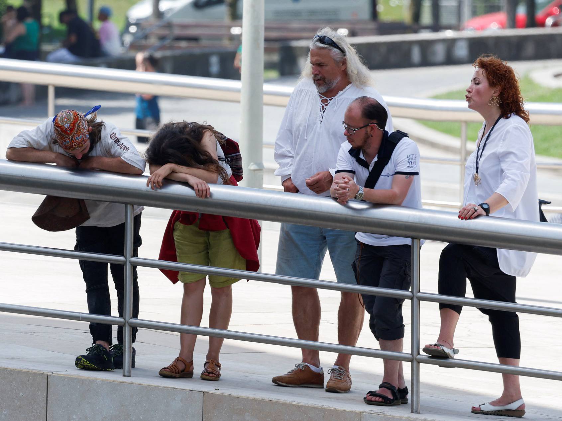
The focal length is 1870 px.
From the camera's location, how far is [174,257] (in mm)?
9110

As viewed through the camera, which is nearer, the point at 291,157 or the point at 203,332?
the point at 203,332

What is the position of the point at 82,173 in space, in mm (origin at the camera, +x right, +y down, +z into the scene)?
(-865, -163, 8125)

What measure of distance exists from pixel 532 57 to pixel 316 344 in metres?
49.8

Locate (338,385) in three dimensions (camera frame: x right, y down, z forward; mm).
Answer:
(267, 813, 8672)

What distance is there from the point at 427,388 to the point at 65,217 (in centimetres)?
203

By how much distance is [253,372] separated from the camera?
30.7ft

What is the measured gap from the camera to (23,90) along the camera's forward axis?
124 ft

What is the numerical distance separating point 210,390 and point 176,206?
0.83 meters

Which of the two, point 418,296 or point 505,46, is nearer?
point 418,296

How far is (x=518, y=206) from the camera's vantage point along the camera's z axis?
8.29 metres

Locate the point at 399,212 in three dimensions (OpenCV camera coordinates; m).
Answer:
(0.48, 0.01, 7.52)

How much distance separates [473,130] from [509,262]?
27.5 metres

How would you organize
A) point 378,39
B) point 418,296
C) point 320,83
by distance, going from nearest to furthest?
point 418,296
point 320,83
point 378,39

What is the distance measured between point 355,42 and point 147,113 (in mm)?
24912

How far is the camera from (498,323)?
8.32 m

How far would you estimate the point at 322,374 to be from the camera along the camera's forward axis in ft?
29.6

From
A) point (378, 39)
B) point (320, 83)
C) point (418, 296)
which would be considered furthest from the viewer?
point (378, 39)

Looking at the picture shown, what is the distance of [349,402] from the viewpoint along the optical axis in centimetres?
820

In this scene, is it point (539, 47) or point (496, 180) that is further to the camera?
point (539, 47)

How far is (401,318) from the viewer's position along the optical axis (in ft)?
27.6

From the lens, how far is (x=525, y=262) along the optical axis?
8164 millimetres

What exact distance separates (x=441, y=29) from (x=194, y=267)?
6568cm
